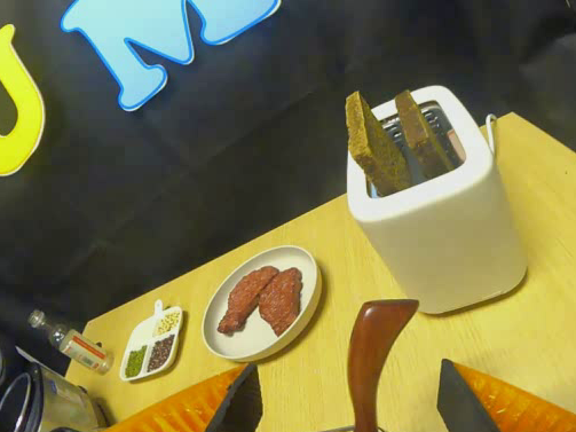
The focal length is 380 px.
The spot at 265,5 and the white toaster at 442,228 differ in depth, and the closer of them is the white toaster at 442,228.
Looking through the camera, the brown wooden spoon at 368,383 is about 17.6 centimeters away.
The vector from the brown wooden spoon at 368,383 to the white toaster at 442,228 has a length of 13.9 centimeters.
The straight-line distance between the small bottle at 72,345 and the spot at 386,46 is 87.2 centimeters.
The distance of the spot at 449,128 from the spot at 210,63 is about 46.7 centimeters.
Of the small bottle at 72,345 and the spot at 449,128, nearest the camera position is the spot at 449,128.
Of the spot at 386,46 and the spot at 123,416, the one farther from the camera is the spot at 386,46.
